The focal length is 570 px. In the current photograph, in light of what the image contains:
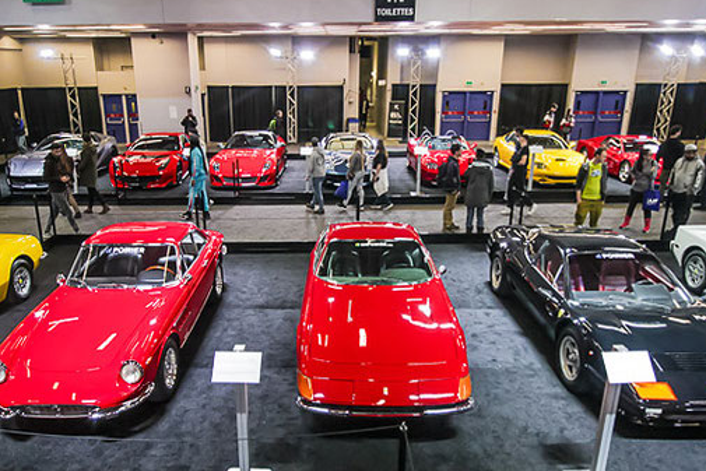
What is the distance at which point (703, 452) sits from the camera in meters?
4.77

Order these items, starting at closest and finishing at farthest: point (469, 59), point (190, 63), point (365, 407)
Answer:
point (365, 407) → point (190, 63) → point (469, 59)

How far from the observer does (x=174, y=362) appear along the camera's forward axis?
5.90m

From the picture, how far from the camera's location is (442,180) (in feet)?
36.3

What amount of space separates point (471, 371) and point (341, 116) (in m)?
17.6

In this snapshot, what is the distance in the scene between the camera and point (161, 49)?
20278 millimetres

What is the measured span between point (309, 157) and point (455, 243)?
3681 millimetres

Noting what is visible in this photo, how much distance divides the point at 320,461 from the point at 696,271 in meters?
6.56

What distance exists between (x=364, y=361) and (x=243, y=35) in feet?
61.9

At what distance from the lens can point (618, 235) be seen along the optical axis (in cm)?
686

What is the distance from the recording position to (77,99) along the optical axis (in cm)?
2216

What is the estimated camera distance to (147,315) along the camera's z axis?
229 inches

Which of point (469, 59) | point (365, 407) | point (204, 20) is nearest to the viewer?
point (365, 407)

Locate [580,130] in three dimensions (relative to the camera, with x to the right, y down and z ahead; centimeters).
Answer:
(908, -417, 2209)

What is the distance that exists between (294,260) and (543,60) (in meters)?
17.0

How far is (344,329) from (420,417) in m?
1.12

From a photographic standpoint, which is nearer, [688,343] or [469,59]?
[688,343]

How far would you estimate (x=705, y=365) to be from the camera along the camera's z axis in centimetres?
500

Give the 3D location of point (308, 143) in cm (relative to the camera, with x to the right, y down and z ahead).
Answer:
(-170, -358, 2250)

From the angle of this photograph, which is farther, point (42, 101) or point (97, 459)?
point (42, 101)

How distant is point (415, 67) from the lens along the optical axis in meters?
22.0

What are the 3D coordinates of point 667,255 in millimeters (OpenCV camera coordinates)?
(5893, 362, 10156)

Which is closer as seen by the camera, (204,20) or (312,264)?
(312,264)
